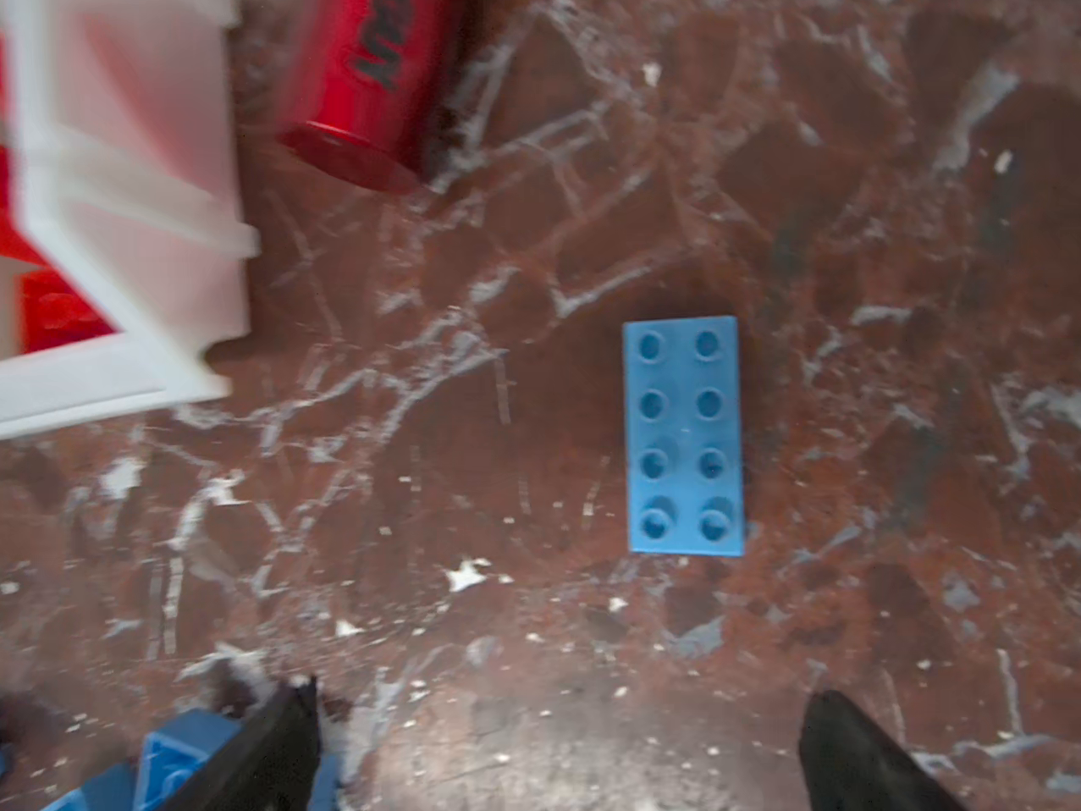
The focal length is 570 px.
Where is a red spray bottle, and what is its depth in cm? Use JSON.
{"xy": [383, 28], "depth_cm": 16.4}
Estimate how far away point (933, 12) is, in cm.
16.3
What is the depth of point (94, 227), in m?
0.155
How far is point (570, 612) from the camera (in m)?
0.183
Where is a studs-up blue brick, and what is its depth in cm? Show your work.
Pixel: (682, 436)
Endpoints: (626, 439), (740, 436)
Size in the image = √((740 - 626)² + (439 - 436)²) = 114 px
True size ≈ 3.2 cm
Depth = focal length × true size / size in the image = 570 × 3.2 / 114 = 16.0 cm
